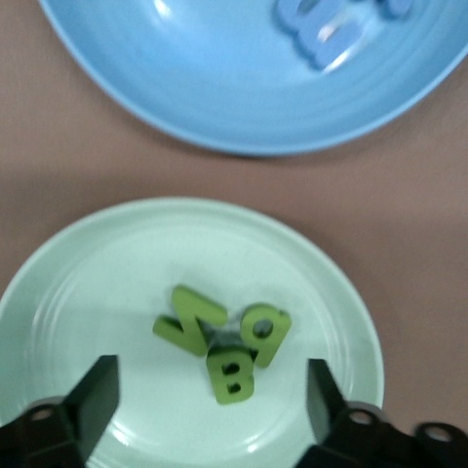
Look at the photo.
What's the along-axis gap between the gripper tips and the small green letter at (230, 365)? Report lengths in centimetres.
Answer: Roughly 3.3 centimetres
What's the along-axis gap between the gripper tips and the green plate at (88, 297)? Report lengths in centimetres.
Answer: Roughly 3.2 centimetres
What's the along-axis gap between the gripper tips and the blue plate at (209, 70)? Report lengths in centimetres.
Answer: Roughly 1.3 centimetres
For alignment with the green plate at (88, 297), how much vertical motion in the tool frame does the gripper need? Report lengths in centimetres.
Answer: 2.9 centimetres up
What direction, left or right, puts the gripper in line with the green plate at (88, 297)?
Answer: Left
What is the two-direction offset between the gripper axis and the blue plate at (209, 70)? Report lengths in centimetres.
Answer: 0.2 centimetres to the left, 13.5 centimetres up
